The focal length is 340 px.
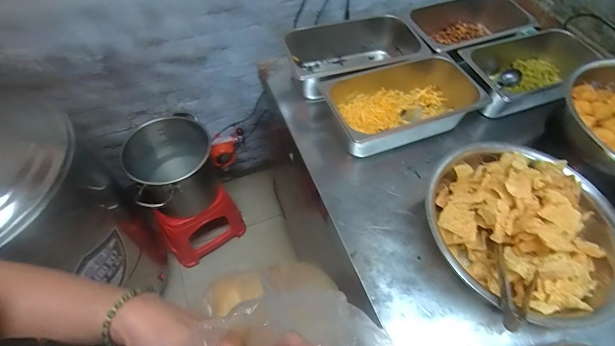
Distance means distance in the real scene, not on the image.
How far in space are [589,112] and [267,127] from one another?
39.04 inches

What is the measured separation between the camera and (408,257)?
23.20 inches

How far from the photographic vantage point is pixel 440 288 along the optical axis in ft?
1.86

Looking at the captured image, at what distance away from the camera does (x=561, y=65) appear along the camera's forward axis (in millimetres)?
866

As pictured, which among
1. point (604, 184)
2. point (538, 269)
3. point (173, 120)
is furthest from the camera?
point (173, 120)

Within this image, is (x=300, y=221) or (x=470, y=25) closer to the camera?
(x=470, y=25)

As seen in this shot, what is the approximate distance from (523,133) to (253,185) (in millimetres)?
1118

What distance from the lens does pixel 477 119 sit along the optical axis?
80.6 cm

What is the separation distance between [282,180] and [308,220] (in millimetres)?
187

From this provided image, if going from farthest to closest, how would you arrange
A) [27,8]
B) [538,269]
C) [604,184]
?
[27,8] → [604,184] → [538,269]

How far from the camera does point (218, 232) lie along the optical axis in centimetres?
144.7

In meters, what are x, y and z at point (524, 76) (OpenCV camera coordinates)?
(0.554, -0.245, 0.860)

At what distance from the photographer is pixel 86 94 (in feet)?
3.25

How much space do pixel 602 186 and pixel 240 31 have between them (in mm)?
970

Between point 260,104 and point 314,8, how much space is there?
0.38 meters

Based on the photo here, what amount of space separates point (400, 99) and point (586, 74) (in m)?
0.37

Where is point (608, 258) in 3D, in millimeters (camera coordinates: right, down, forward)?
(479, 137, 538)

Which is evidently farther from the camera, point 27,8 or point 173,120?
point 173,120

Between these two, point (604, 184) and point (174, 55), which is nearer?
point (604, 184)

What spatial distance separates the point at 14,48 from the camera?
33.57 inches

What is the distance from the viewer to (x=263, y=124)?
1.32 metres

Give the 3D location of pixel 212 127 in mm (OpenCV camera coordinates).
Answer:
(-349, -167, 1239)

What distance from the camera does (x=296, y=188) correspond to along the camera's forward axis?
4.218ft
